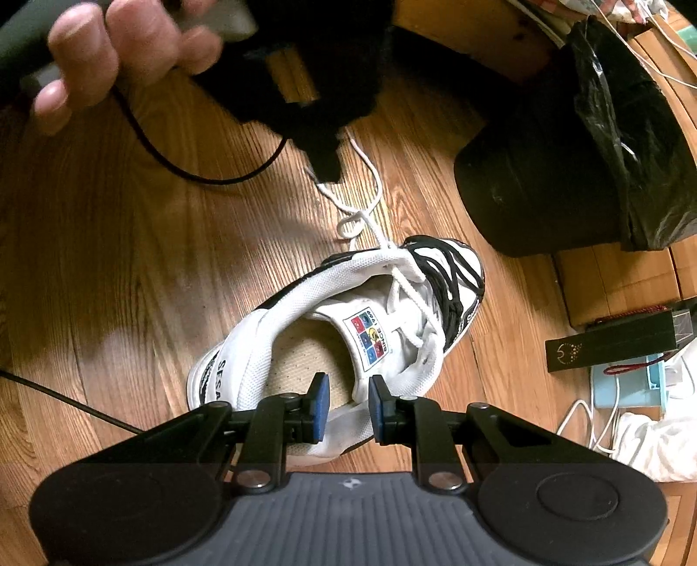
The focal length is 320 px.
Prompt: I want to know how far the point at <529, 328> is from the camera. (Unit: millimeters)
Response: 418

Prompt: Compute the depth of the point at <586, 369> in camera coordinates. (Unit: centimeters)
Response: 51.6

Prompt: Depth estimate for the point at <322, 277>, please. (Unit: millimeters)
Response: 160

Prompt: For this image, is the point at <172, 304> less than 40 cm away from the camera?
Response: yes

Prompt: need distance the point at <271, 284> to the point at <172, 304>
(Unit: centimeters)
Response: 7.7

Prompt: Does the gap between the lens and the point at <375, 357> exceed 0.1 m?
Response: yes

